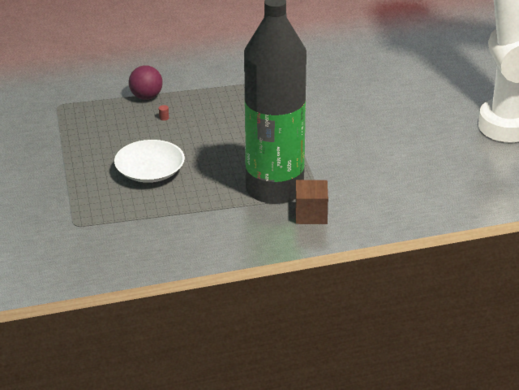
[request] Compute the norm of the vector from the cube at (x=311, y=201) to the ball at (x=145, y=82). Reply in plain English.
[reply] The distance of the cube at (x=311, y=201) from the ball at (x=145, y=82) is about 1.4 feet.
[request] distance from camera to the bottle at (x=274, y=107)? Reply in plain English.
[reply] The depth of the bottle at (x=274, y=107) is 5.9 feet.
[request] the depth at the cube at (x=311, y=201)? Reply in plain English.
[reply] In this image, the depth of the cube at (x=311, y=201) is roughly 6.1 feet.
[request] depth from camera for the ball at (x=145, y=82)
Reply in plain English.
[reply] The ball at (x=145, y=82) appears at a camera distance of 6.9 feet.
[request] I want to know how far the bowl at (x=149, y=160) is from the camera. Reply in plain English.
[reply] The bowl at (x=149, y=160) lies at roughly 6.6 feet from the camera.
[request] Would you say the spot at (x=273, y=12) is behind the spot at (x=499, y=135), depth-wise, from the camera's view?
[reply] no
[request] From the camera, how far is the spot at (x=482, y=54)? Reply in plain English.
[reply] In camera coordinates, the spot at (x=482, y=54) has a depth of 7.4 feet.
